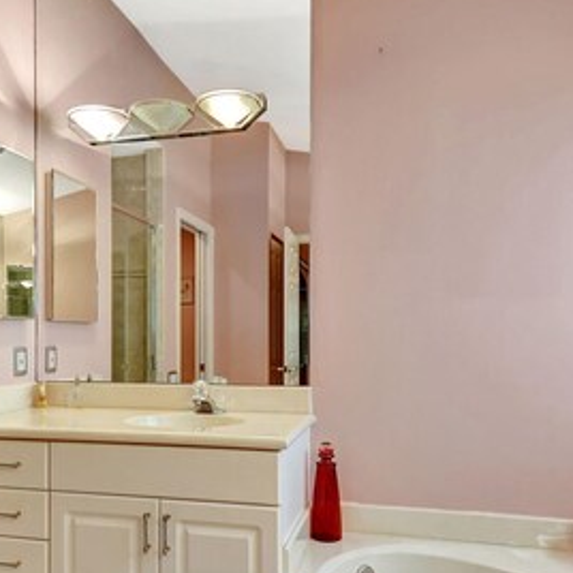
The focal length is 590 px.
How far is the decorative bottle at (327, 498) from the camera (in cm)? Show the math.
Edge pixels: (325, 442), (325, 542)
True size ≈ 33.5 cm
Apparent size = 542 - 442 = 100 px
Distance from the camera = focal length * true size / apparent size = 590 * 33.5 / 100 = 197.7 cm
